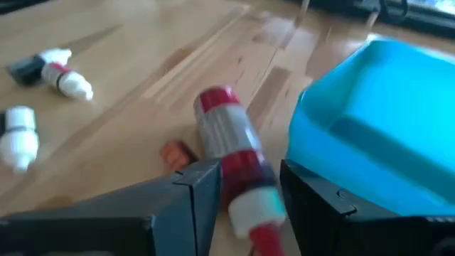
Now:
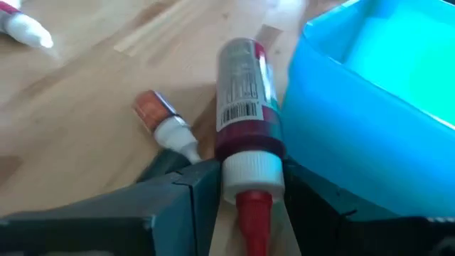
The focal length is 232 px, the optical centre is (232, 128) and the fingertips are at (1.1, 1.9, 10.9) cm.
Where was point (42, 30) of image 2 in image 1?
[86, 84]
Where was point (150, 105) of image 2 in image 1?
[175, 153]
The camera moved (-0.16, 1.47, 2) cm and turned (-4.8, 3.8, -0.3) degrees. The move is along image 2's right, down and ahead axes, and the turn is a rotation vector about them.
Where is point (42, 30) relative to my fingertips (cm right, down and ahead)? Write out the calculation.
In image 1: (86, 84)
Lens distortion: small
Corrected for the turn = (86, 84) rotated by (4.8, -3.8, 0.3) degrees = (61, 60)
Disparity in y = 60 - 30 = 30 px
Pixels from centre = 60 - 128 = -68 px
Depth = (focal length · move down - pixels from centre · move ahead) / disparity = (232 · 1.47 - (-68) · 2) / 30 = (341.04 - (-136)) / 30 = 477.04 / 30 = 15.9 cm
Right of the camera ≈ -13.2 cm
Down from the camera ≈ -6.8 cm
From the fingertips = (right, down, depth) - fingertips = (-13.2, -6.8, 15.9) - (1.1, 1.9, 10.9) = (-14.3, -8.7, 5.0) cm
Would the fingertips close on that exact spot? no
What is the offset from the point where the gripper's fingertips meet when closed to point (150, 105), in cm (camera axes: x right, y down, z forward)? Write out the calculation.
In image 1: (175, 153)
Lens distortion: small
Corrected for the turn = (175, 153) rotated by (4.8, -3.8, 0.3) degrees = (159, 133)
Disparity in y = 133 - 105 = 28 px
Pixels from centre = 133 - 128 = 5 px
Depth = (focal length · move down - pixels from centre · move ahead) / disparity = (232 · 1.47 - 5 · 2) / 28 = (341.04 - 10) / 28 = 331.04 / 28 = 11.8 cm
Right of the camera = (x - centre x) · depth / focal length = (150 - 232) · 11.8 / 232 = -4.2 cm
Down from the camera = (y - centre y) · depth / focal length = (105 - 128) · 11.8 / 232 = -1.2 cm
From the fingertips = (right, down, depth) - fingertips = (-4.2, -1.2, 11.8) - (1.1, 1.9, 10.9) = (-5.3, -3.1, 0.9) cm
Would the fingertips close on that exact spot? no
